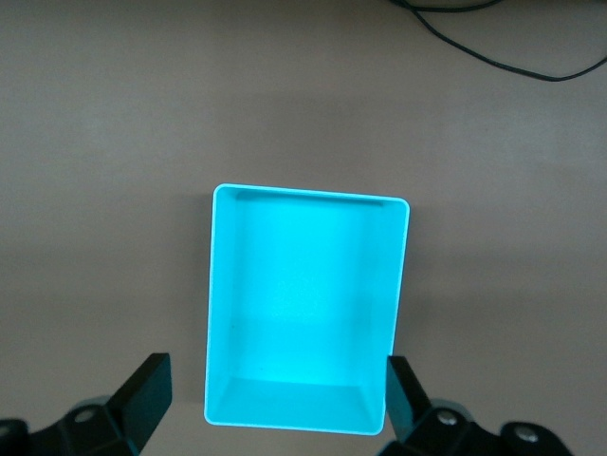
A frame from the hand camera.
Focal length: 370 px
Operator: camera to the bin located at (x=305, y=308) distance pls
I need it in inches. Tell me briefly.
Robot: The distance between the lens and the bin located at (x=305, y=308) is 20.7 in.
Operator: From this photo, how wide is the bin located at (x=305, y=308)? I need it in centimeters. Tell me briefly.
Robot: The real-world width of the bin located at (x=305, y=308) is close to 22.1 cm.
